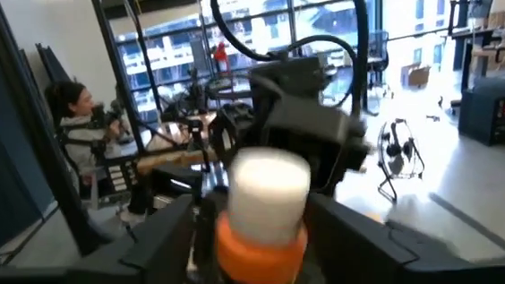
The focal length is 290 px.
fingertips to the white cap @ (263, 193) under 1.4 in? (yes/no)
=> yes
